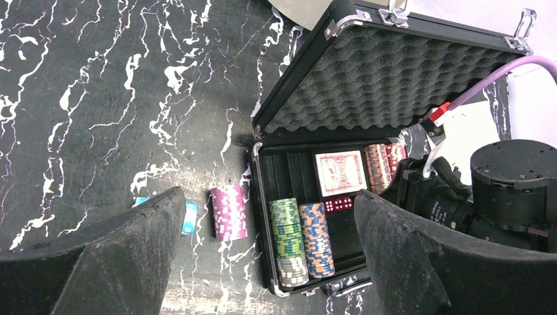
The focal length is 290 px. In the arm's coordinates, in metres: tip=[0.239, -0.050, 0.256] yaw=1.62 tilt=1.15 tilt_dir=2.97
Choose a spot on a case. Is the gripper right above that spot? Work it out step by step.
Case: pixel (383, 63)
Going straight down, the gripper lands at: (187, 210)
Offset right in the image ≈ 0.163 m
Offset up in the image ≈ 0.151 m
Image right, in the arm's axes = (cos(yaw), sin(yaw)) = (cos(1.62), sin(1.62)) = (-0.049, 0.999)
Image up, in the arm's axes = (-sin(yaw), cos(yaw)) = (-0.999, -0.049)
Move = offset right × image right + offset up × image up = 0.163 × (-0.049, 0.999) + 0.151 × (-0.999, -0.049) = (-0.159, 0.155) m
New position = tip + move = (0.239, -0.050) + (-0.159, 0.155) = (0.080, 0.105) m
Distance to move = √((-0.159)² + 0.155²) = 0.222 m
Lined up (within 0.02 m)? 0.222 ≥ 0.02, so no
